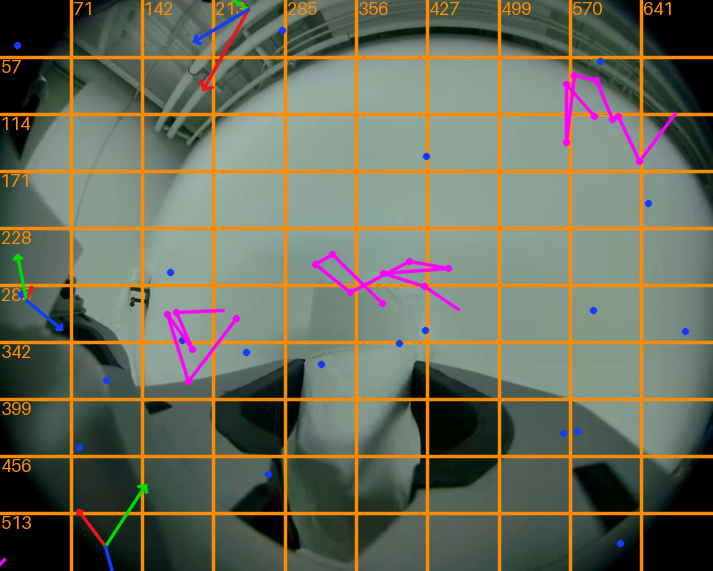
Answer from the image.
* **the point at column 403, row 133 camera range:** 20.3cm
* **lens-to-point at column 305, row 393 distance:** 7.8cm
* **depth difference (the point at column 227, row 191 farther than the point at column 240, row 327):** 11.0cm
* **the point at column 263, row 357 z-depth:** 20.0cm
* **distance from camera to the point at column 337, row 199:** 21.1cm
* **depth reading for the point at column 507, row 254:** 13.5cm
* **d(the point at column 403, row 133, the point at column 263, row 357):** 38.4cm
